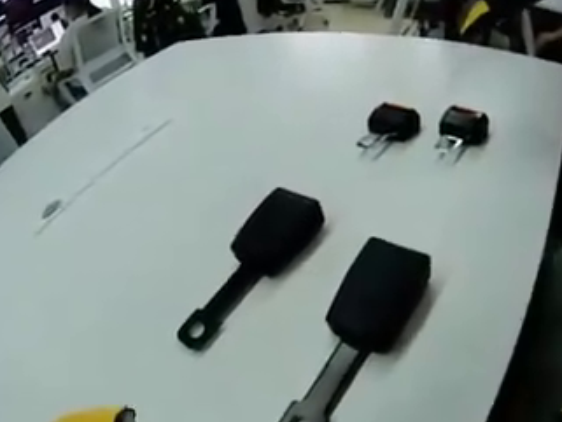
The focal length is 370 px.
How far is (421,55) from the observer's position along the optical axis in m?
0.599

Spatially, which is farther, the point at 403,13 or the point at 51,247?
the point at 403,13

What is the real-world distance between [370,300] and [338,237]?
0.301 ft

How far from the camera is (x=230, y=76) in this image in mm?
685

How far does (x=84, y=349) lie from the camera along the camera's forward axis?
0.286 meters

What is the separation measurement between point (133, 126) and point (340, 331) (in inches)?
21.31

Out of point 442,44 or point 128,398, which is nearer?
point 128,398

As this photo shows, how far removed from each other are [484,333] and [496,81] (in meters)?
0.435

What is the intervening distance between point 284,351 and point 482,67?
1.819 feet

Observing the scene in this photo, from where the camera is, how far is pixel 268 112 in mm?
515

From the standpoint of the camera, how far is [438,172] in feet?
1.131

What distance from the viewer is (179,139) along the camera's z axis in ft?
1.717

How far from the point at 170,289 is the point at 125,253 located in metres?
0.088

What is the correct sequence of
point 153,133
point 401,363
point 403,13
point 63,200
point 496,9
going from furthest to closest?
point 403,13
point 153,133
point 63,200
point 496,9
point 401,363

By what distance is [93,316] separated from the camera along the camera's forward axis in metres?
0.313

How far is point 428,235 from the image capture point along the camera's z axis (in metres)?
0.290

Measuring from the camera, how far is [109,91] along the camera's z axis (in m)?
0.852

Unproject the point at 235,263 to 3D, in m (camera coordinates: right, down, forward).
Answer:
(-0.040, 0.045, 0.318)

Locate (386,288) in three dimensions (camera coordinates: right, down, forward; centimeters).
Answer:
(6.7, 5.0, 22.9)

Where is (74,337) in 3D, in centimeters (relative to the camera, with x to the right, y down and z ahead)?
(-20.0, 11.3, 29.9)

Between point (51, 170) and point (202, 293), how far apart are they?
0.483 meters

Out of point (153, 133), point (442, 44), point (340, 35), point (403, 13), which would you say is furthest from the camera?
point (403, 13)

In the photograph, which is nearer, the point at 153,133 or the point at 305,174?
the point at 305,174
